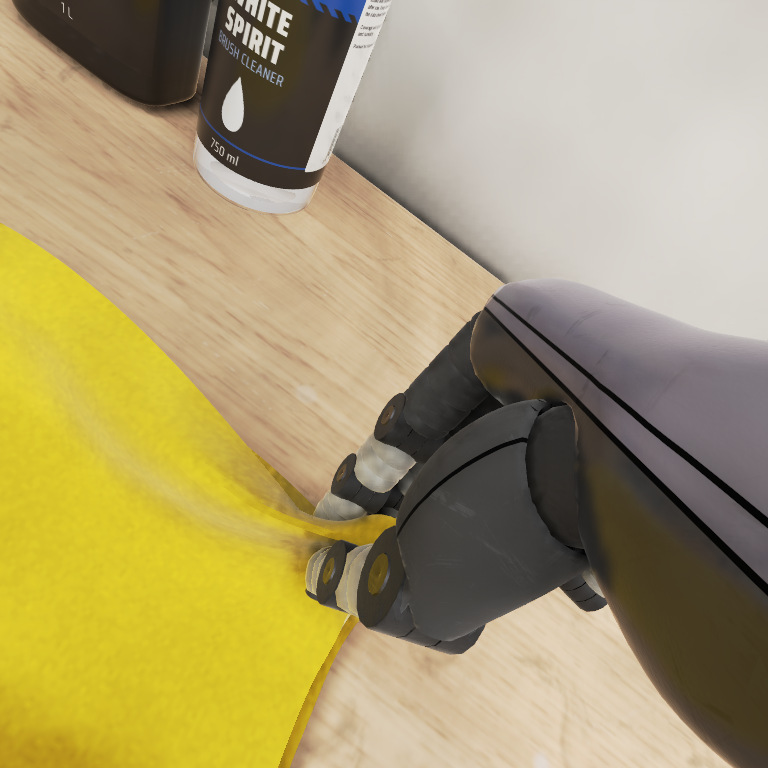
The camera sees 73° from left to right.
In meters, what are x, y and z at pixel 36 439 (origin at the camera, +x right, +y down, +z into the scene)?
(-0.116, 0.019, 0.173)

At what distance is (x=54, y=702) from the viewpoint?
0.138m

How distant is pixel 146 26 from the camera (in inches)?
11.27

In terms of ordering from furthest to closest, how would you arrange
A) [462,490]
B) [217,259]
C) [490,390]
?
[217,259] → [490,390] → [462,490]

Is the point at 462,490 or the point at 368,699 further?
the point at 368,699

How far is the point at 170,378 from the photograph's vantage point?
0.571 feet

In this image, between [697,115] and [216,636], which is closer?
[216,636]

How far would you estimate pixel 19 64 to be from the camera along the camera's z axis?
11.66 inches

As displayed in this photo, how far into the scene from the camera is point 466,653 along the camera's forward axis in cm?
20.5

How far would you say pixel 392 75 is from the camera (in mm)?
354

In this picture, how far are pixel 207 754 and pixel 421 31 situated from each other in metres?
0.386

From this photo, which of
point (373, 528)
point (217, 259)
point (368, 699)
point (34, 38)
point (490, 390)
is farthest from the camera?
point (34, 38)

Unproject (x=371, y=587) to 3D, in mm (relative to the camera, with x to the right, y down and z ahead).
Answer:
(-3, 41, 105)

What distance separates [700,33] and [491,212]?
14.9 cm

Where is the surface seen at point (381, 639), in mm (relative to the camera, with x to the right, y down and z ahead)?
(-1, 96, 194)

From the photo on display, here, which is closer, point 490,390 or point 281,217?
point 490,390

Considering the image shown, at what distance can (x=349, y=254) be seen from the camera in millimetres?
325

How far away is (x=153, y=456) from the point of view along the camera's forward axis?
0.520 feet

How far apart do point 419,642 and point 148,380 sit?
0.395ft

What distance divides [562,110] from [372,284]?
0.526 feet

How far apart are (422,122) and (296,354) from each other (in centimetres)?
21.1

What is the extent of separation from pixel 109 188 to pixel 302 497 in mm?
202

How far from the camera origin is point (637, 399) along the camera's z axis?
0.209ft
